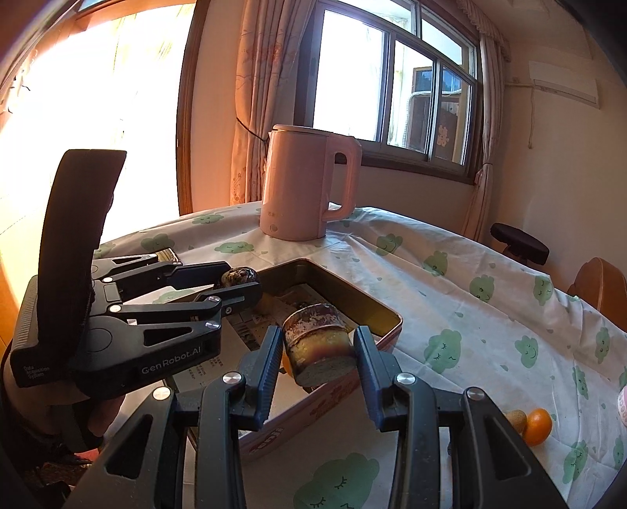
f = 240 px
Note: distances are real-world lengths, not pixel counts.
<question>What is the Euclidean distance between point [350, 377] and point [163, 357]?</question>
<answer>127 millimetres</answer>
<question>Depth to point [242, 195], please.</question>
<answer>979 millimetres</answer>
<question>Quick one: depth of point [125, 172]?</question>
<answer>755 millimetres</answer>
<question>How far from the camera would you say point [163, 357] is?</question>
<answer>85 millimetres</answer>
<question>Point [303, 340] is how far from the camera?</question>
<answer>103 millimetres</answer>
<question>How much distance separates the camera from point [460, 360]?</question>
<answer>217 millimetres</answer>
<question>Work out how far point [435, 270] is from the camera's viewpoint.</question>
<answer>377 millimetres</answer>
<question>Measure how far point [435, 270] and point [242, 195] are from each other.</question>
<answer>860 millimetres</answer>
